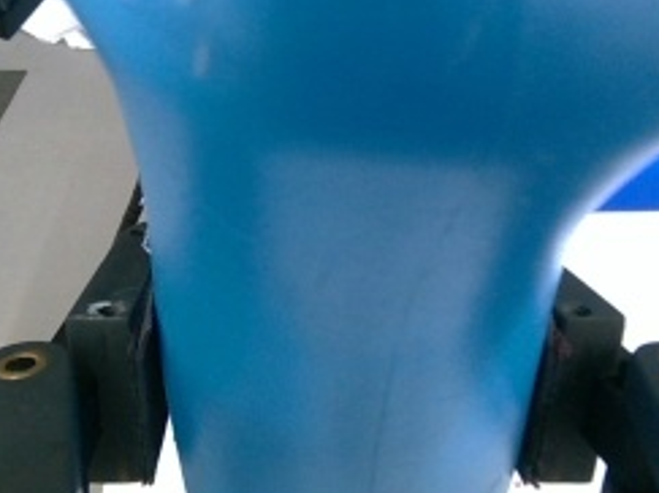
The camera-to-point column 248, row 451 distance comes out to 7.2 cm.
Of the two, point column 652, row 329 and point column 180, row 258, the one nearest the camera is point column 180, row 258.
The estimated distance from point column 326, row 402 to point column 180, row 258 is 2.2 cm.
